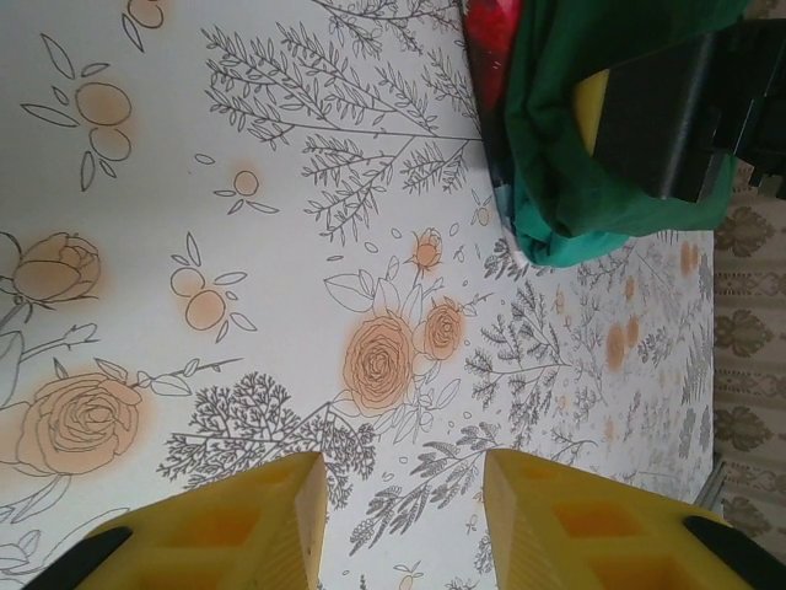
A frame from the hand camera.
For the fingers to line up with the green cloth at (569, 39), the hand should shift 7.2 centimetres right.
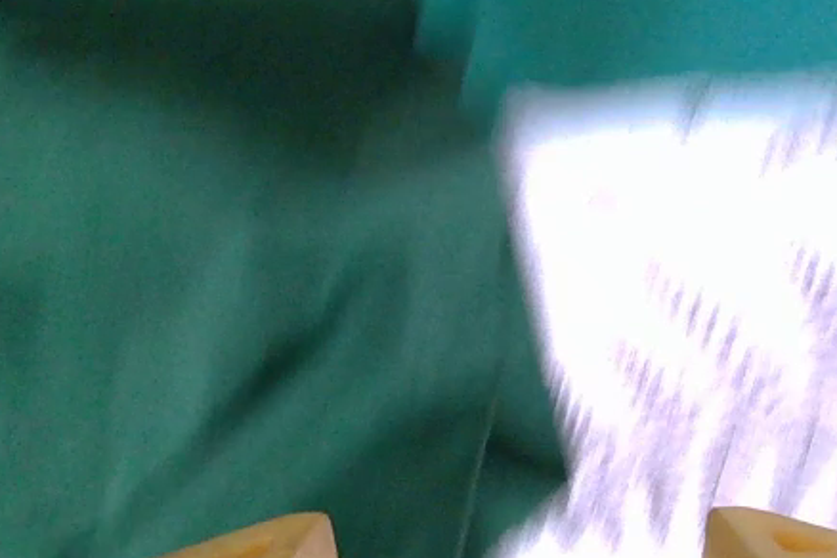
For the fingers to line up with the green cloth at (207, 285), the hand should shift 7.7 centimetres left.
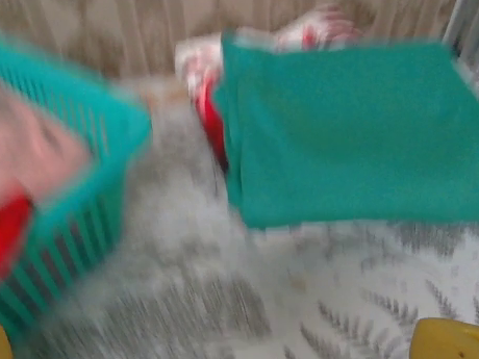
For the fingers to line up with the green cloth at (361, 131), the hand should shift 10.7 centimetres right.
